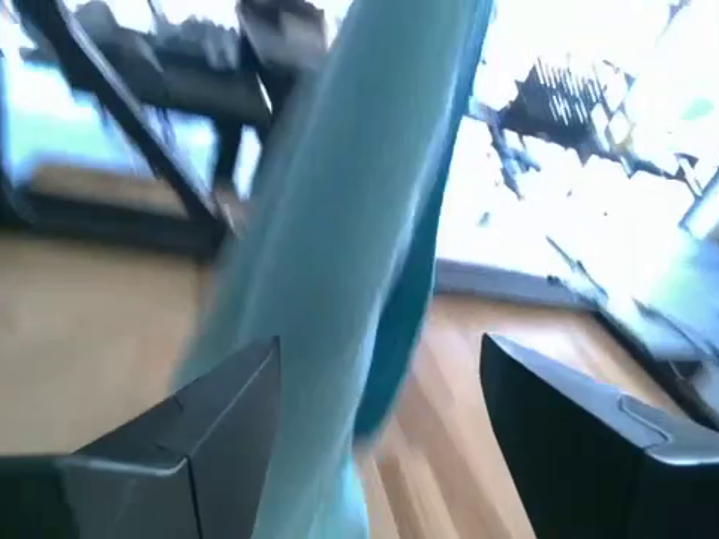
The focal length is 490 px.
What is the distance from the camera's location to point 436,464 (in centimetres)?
37.8

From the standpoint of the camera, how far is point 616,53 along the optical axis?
2.320 metres

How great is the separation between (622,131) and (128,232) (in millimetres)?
2747

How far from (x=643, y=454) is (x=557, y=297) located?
673mm

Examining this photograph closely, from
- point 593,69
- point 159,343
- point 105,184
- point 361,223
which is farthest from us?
point 593,69

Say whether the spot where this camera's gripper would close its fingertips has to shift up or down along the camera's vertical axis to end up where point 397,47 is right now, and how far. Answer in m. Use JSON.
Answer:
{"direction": "up", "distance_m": 0.076}

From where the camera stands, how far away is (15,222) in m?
0.423

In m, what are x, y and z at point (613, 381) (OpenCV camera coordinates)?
(0.294, 0.129, 0.573)

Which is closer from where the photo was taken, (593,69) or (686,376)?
(686,376)

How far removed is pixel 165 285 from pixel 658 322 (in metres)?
0.678

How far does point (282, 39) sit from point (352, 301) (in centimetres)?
93.2

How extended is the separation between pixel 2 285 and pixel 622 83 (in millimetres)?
2751

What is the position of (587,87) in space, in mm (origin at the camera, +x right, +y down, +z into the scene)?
(1095, -876, 2373)

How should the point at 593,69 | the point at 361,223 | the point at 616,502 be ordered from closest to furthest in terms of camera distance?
1. the point at 616,502
2. the point at 361,223
3. the point at 593,69

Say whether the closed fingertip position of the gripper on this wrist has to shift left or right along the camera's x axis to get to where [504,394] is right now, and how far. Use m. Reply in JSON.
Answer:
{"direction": "right", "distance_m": 0.022}

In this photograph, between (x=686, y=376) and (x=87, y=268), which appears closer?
(x=87, y=268)

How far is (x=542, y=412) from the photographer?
0.080 meters

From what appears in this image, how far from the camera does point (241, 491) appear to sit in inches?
3.02

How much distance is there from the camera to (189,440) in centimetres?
6.0

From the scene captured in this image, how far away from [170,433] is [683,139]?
3.296 m

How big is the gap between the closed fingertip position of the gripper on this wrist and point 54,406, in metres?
0.290

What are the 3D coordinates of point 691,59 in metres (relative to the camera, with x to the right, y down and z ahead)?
(1.645, -1.046, 2.468)

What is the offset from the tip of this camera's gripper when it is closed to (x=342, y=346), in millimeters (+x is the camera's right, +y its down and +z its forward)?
(-11, 3, 27)

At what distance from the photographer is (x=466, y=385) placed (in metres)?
0.473

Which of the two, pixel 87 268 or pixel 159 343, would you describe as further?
pixel 87 268

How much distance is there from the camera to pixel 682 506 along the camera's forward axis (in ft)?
0.174

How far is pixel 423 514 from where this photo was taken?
0.336 m
